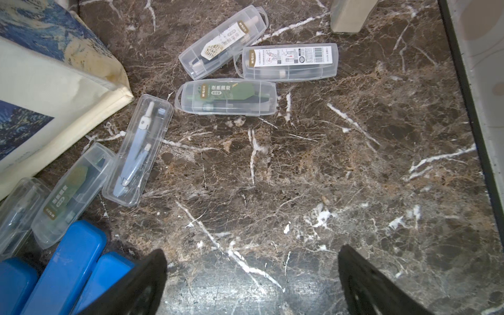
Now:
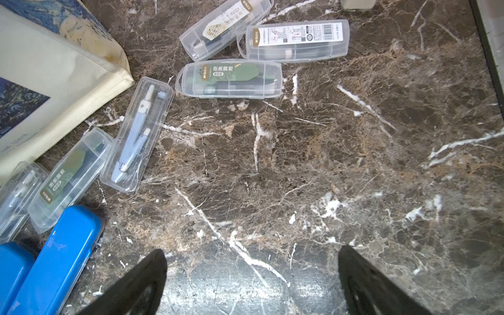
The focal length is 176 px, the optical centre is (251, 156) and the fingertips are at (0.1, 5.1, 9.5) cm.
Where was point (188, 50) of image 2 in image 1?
[187, 68]
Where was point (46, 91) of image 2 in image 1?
[50, 112]
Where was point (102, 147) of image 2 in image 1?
[103, 162]
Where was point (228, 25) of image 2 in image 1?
[225, 46]
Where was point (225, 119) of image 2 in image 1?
[223, 135]
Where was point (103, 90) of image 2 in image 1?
[103, 106]
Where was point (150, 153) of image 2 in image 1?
[151, 167]
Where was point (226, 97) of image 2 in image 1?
[224, 114]
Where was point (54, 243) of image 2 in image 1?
[60, 258]
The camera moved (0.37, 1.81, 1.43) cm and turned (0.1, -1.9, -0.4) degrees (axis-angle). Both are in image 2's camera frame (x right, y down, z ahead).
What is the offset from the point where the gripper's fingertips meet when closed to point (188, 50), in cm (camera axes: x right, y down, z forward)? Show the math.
Same point in image 1: (187, 68)
Lens distortion: small
With the camera's turn undone = (187, 68) rotated by (-0.1, 1.9, 0.4) degrees = (194, 69)
Parallax in y = 69 − 50 = 19 px
Pixels from centre = 69 − 156 = -87 px
Depth = (focal length × move down − pixels from centre × move ahead) ÷ parallax = (176 × 1.81 − (-87) × 1.43) ÷ 19 = (318.56 − (-124.41)) ÷ 19 = 442.97 ÷ 19 = 23.3 cm
Right of the camera ≈ -8.3 cm
Down from the camera ≈ -13.0 cm
From the fingertips = (right, down, depth) − fingertips = (-8.3, -13.0, 23.3) − (0.1, 5.1, 9.5) = (-8.4, -18.1, 13.8) cm
Is that point where the fingertips would close? no
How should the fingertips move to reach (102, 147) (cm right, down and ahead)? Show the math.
Same point in image 1: (103, 162)
Lens distortion: small
With the camera's turn undone = (103, 162) rotated by (-0.1, 1.9, 0.4) degrees = (113, 161)
Parallax in y = 161 − 147 = 14 px
Pixels from centre = 161 − 156 = 5 px
Depth = (focal length × move down − pixels from centre × move ahead) ÷ parallax = (176 × 1.81 − 5 × 1.43) ÷ 14 = (318.56 − 7.15) ÷ 14 = 311.41 ÷ 14 = 22.2 cm
Right of the camera ≈ -18.7 cm
Down from the camera ≈ -1.0 cm
From the fingertips = (right, down, depth) − fingertips = (-18.7, -1.0, 22.2) − (0.1, 5.1, 9.5) = (-18.8, -6.1, 12.7) cm
Is that point where the fingertips would close? no
